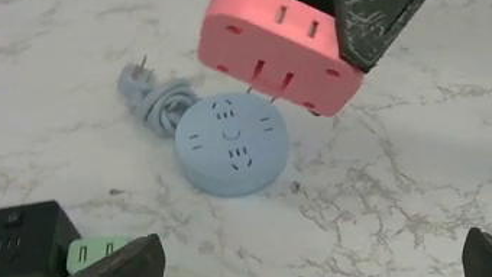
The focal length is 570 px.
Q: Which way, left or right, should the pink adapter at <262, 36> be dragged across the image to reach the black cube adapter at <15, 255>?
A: left
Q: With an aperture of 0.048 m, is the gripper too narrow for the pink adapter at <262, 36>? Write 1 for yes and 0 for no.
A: 1
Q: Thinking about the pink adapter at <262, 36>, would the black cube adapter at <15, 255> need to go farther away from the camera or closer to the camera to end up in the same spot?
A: closer
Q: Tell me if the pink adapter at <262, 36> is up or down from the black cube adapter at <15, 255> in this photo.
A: up
